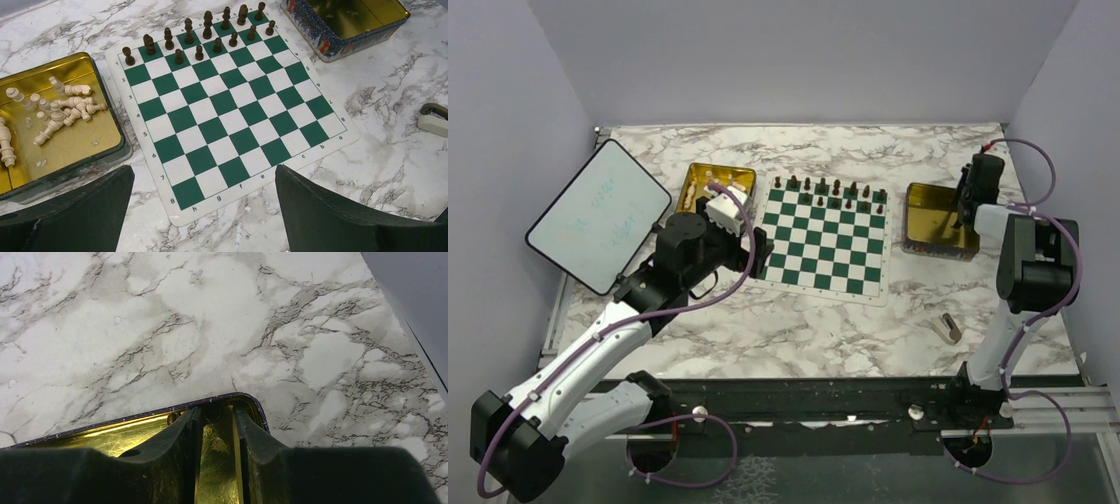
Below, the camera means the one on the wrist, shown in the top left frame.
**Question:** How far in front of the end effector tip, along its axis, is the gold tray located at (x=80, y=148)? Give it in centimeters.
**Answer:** 14.6 cm

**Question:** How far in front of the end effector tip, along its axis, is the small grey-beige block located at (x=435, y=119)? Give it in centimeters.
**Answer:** 19.7 cm

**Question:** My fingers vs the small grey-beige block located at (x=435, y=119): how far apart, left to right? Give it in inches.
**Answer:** right: 14.5 in

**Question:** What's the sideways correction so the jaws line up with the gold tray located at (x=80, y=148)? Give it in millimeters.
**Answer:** left: 194 mm

